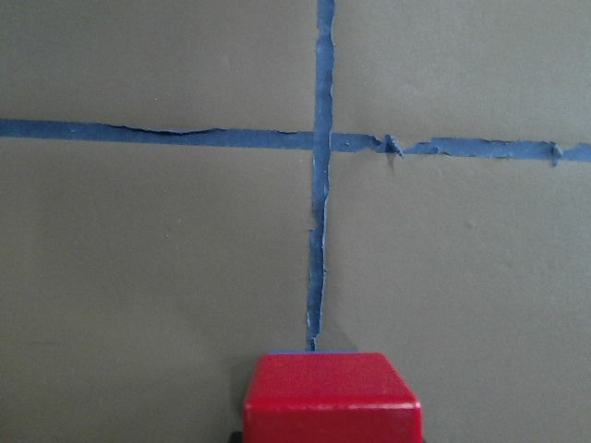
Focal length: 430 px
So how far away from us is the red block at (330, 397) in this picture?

15.2 centimeters

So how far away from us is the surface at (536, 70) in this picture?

23.4 centimeters

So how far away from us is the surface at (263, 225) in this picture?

22.9 centimeters

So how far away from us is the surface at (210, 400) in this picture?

22.4 centimeters

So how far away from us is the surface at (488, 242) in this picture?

22.9 centimeters

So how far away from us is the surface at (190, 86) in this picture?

23.3 centimeters

